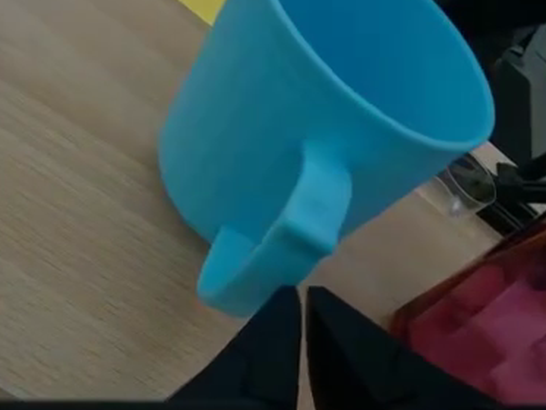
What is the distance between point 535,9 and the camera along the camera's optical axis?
193 millimetres

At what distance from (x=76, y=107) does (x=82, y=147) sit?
0.019 metres

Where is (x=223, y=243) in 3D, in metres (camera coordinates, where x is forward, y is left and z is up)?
(0.151, 0.016, -0.012)

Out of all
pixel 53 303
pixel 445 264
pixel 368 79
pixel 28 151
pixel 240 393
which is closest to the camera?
pixel 240 393

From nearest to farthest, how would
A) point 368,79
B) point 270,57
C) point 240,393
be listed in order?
point 240,393
point 270,57
point 368,79

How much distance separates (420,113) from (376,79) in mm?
25

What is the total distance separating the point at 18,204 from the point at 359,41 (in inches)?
5.29

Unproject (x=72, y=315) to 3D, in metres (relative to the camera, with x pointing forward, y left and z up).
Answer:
(0.142, 0.062, -0.034)

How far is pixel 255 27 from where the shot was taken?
0.119 meters

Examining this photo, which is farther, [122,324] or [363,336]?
[122,324]

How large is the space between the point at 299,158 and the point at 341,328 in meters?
0.055

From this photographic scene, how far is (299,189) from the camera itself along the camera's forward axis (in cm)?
10.7

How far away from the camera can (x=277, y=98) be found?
0.394 ft

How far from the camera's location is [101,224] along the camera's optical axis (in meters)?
0.164

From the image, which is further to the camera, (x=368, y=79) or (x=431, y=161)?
(x=368, y=79)

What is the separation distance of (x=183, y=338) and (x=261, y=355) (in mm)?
93

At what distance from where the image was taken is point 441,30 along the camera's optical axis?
172mm

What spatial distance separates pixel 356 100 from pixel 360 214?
42 mm

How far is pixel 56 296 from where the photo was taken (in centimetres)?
14.3

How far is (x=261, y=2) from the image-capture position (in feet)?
0.378

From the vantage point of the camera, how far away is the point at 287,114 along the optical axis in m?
0.121

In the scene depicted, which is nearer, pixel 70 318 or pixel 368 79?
pixel 70 318

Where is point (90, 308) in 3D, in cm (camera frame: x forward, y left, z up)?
(14.6, 5.8, -3.2)
